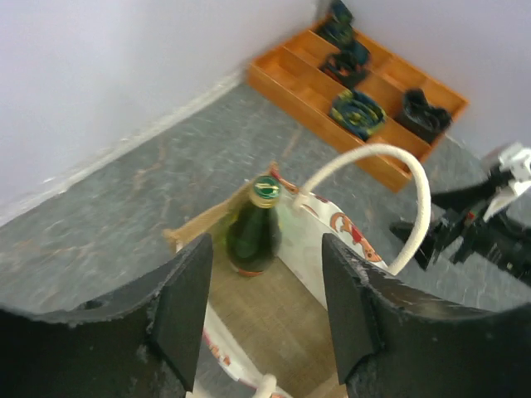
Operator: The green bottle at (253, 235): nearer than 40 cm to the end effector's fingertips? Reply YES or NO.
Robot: YES
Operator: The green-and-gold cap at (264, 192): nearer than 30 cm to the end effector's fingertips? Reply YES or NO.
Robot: YES
